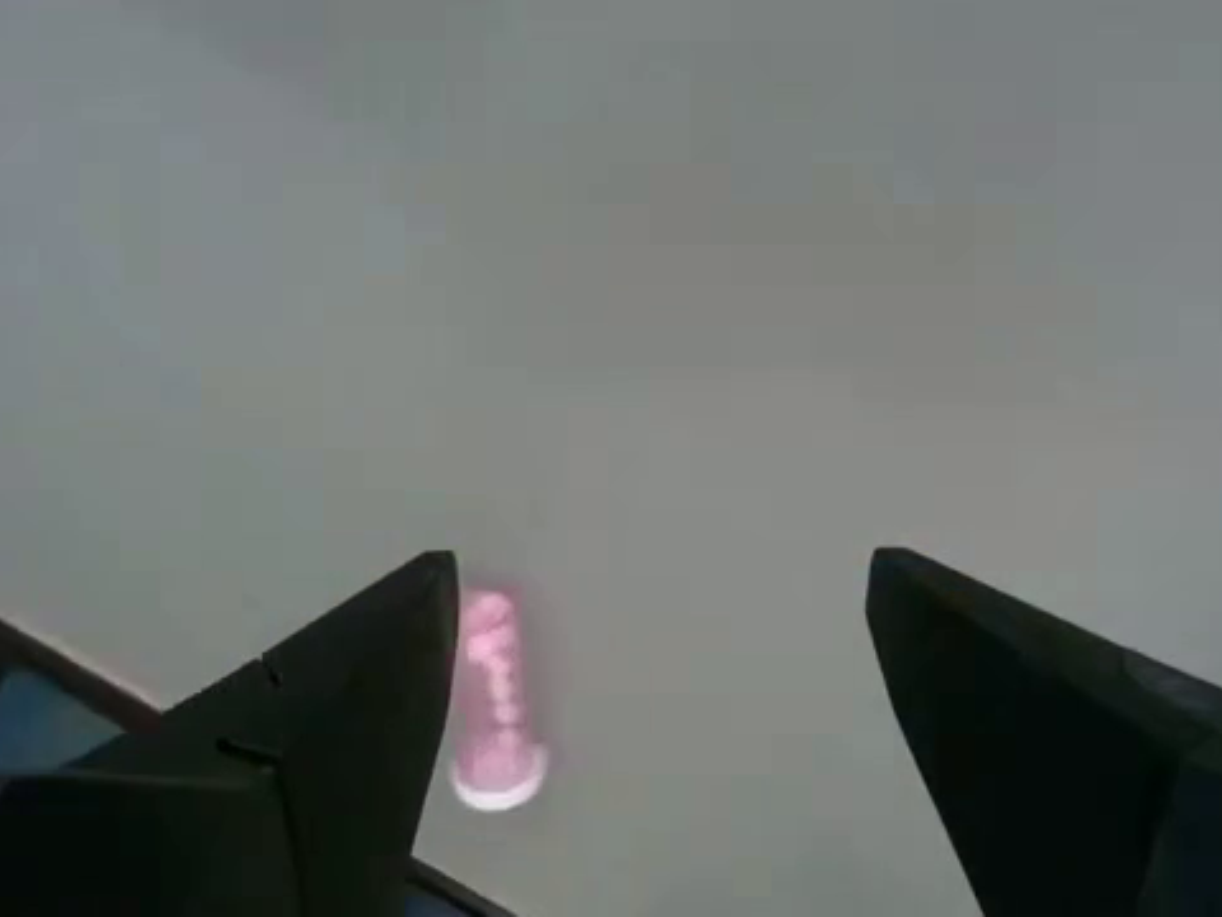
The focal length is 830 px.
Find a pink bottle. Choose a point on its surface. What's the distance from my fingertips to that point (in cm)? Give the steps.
Where the fingertips would meet: at (685, 597), depth ≈ 10.9 cm
Pink bottle: at (492, 701), depth ≈ 24.8 cm
Forward = object depth - fingertip depth = 24.8 - 10.9 = 13.9 cm
Right of the fingertips ≈ -4.4 cm
Down from the fingertips ≈ 5.5 cm
Distance = √(forward² + right² + down²) = √(13.9² + (-4.4)² + 5.5²) = 15.6 cm
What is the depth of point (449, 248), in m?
0.196
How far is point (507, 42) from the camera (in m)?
0.173
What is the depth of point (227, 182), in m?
0.201
